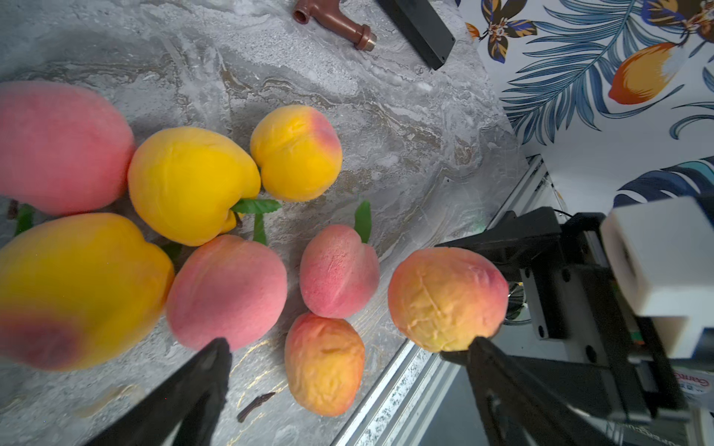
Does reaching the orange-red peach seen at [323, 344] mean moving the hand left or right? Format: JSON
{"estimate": "left"}

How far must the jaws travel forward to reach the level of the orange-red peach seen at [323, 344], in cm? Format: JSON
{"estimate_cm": 7.0}

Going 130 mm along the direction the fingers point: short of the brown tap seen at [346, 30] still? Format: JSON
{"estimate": true}

